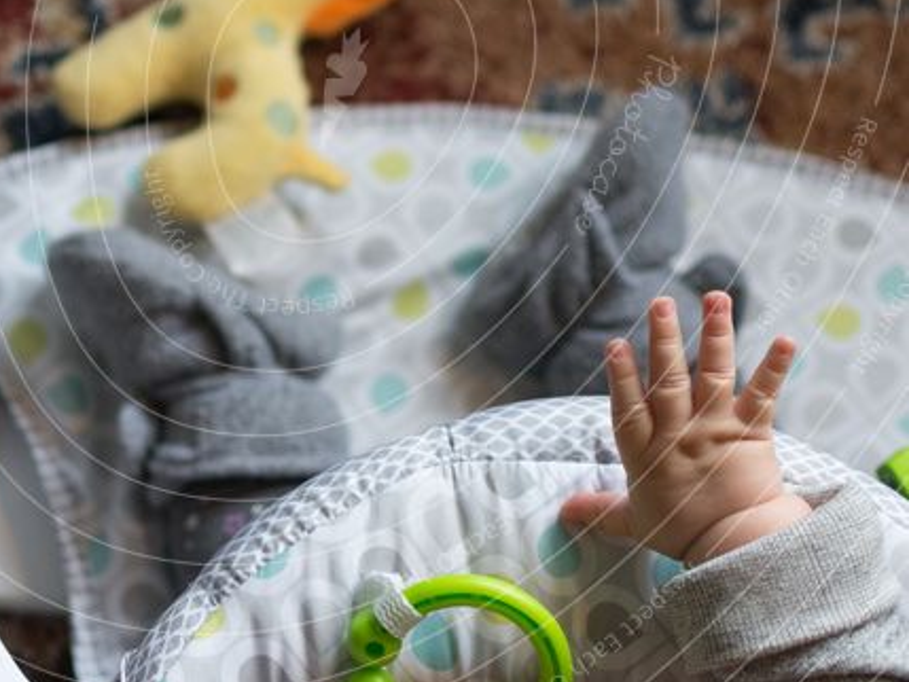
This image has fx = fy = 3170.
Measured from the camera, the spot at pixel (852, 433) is 110.3 cm away.
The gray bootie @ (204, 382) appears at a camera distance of 107.5 cm.
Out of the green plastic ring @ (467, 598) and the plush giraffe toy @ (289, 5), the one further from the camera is the plush giraffe toy.
